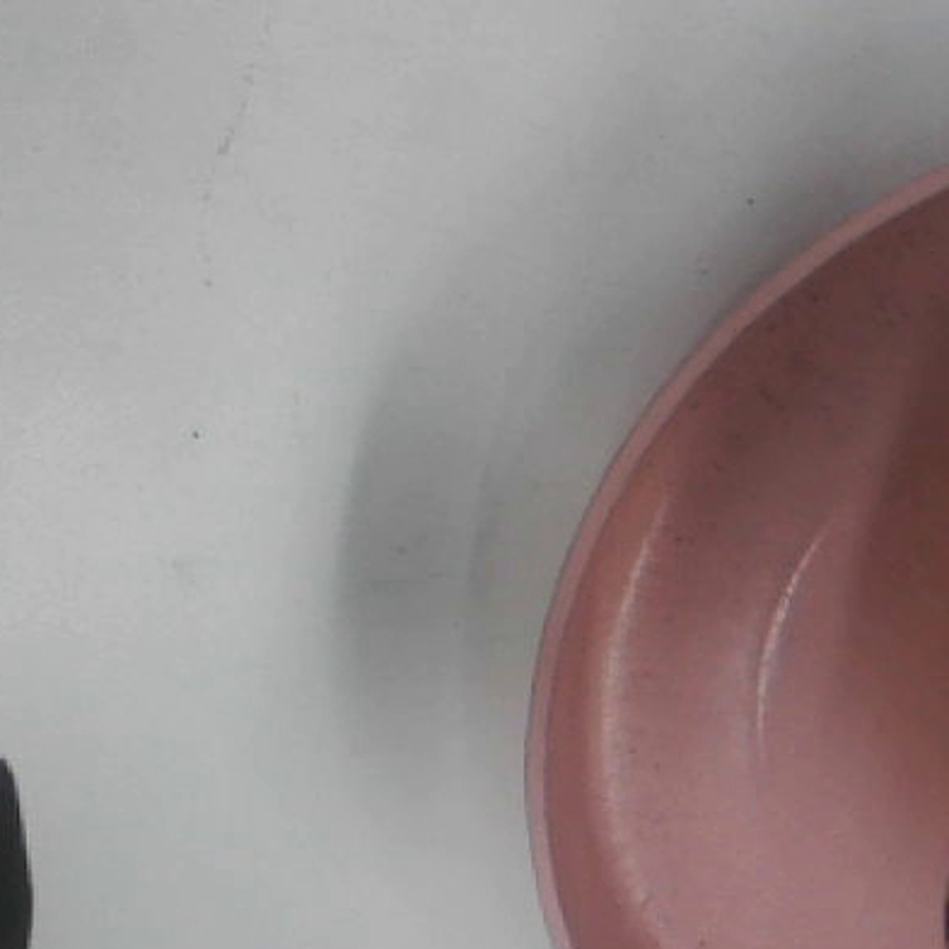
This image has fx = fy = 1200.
**Question:** The pink plate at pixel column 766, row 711 is on the left or the right of the end effector?
**Answer:** Right

**Question:** In gripper-forward terms, how far away is the pink plate from the tips? Roughly is fine.
**Answer:** Around 9 centimeters

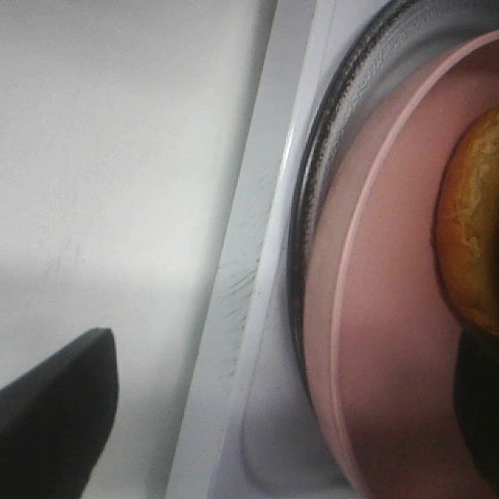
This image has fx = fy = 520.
**Question:** The pink plate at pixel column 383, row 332 is on the left or the right of the end effector?
**Answer:** Right

**Question:** In gripper-forward terms, how far away is the bun at pixel column 483, row 166 from the tips? Roughly is fine.
**Answer:** Around 10 centimeters

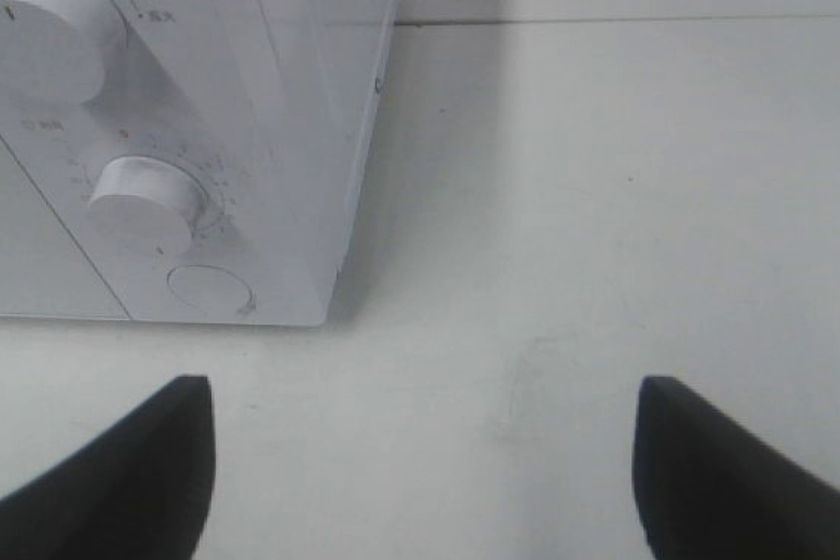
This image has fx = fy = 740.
**Question:** The round button at pixel column 46, row 32 is on the left or the right of the end effector?
**Answer:** Left

**Question:** In gripper-forward terms, how far away is the round button at pixel column 46, row 32 from the tips? Roughly is fine.
**Answer:** Around 10 centimeters

